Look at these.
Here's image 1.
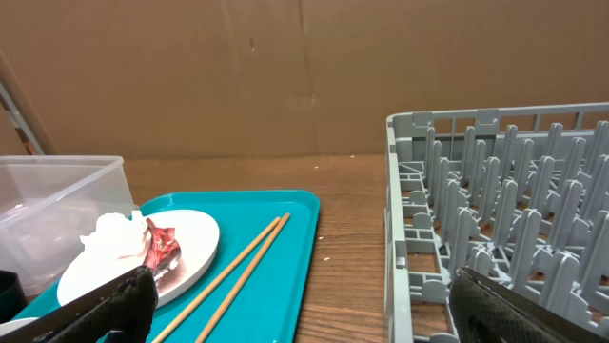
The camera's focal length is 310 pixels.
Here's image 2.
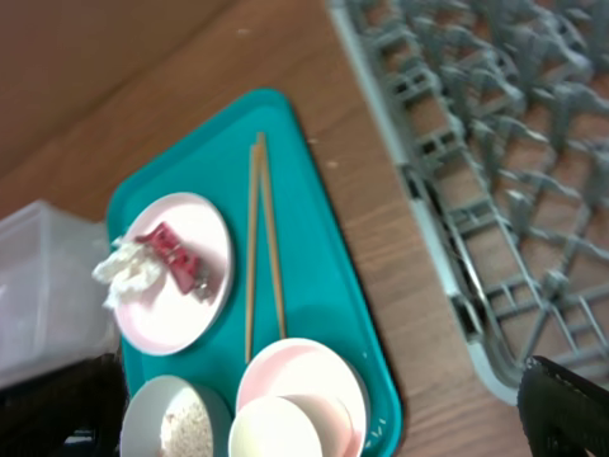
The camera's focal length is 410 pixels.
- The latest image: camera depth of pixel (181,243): 0.487 m.
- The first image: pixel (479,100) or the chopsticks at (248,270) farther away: Pixel (479,100).
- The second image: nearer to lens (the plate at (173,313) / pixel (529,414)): Pixel (529,414).
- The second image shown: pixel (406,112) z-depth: 0.396 m.
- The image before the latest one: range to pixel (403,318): 0.166 m.
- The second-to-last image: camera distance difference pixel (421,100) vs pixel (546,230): 0.213 m.
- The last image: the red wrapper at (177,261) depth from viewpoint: 0.470 m.
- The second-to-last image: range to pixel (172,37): 0.603 m.
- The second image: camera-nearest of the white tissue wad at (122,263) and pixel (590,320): Pixel (590,320).
